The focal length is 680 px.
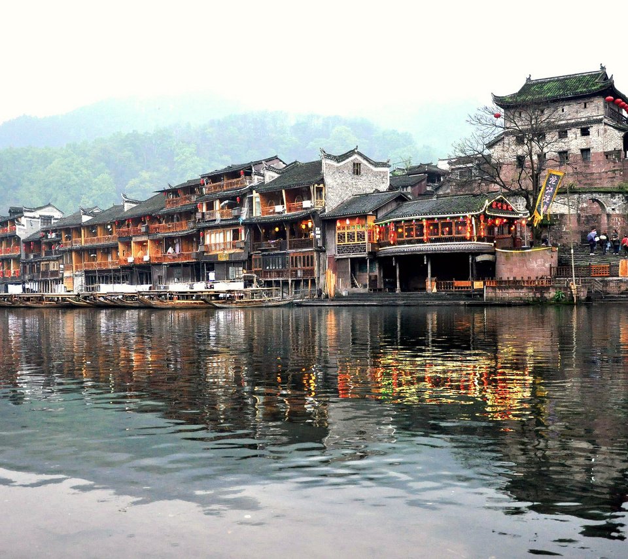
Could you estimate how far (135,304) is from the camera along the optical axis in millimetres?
60000

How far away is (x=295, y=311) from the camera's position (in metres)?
46.8

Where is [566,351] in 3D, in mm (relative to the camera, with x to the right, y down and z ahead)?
(7043, 2019, 18906)

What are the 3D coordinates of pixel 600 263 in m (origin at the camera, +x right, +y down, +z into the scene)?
(19.94, -1.11, 47.06)

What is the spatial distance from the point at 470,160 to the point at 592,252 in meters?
20.0

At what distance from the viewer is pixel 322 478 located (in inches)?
303

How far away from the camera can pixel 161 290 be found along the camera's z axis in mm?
64125

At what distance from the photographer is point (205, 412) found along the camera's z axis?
11547 mm

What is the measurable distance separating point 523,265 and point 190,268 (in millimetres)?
37415

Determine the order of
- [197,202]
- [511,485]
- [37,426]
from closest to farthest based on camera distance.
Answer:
[511,485] < [37,426] < [197,202]

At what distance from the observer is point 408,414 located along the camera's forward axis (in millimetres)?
11102

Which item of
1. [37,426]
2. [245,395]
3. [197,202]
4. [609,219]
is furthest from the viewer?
[197,202]

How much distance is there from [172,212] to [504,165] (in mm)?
34634

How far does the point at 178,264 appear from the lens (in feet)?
241

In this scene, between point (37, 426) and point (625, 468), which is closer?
point (625, 468)

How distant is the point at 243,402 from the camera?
12.3 meters

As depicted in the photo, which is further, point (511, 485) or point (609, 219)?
point (609, 219)

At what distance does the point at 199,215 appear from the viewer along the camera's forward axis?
230 feet

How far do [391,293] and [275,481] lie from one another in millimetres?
44637

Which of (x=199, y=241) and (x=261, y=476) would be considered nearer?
(x=261, y=476)

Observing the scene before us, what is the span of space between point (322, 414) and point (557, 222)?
5124cm

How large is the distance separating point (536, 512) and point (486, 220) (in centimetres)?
4689

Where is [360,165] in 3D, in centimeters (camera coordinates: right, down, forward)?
(434, -1068, 6372)
